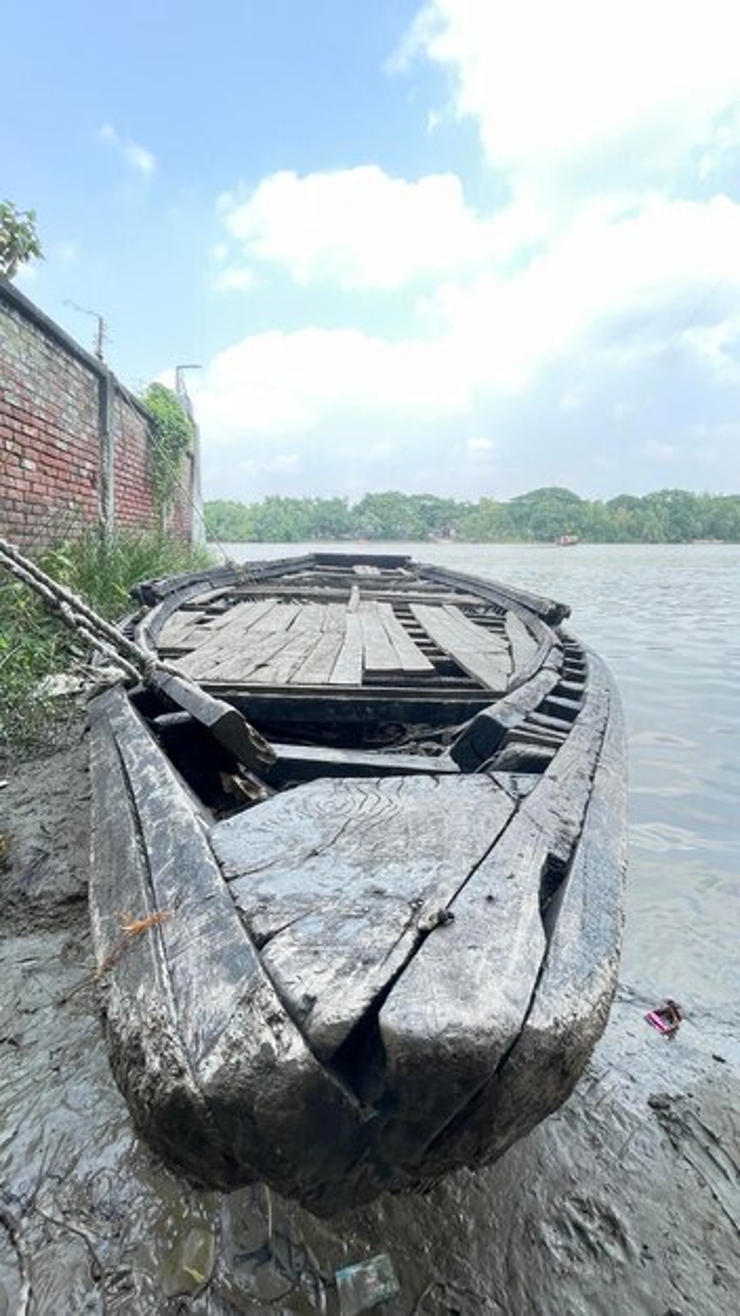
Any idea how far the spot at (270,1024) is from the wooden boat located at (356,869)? 0.70 meters
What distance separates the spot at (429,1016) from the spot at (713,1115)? 2.48 meters
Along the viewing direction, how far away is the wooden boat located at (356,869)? 2.72 meters
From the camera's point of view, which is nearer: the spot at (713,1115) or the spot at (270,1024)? the spot at (270,1024)
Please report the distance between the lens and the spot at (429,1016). 2.05 meters
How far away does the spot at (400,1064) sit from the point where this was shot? 2.01 meters
